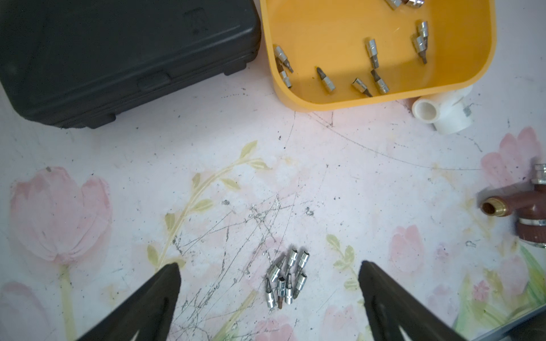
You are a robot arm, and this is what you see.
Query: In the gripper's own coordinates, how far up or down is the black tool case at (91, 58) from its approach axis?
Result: up 9.1 cm
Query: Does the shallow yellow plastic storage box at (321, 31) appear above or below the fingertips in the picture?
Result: above
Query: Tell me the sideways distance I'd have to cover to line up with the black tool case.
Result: left 15.3 cm
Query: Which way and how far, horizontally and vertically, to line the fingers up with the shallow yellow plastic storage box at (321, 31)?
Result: right 6.7 cm and up 12.2 cm
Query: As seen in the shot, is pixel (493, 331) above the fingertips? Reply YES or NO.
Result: NO
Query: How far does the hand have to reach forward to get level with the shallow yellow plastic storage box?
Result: 22.8 cm
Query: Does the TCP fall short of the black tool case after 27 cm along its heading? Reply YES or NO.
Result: NO
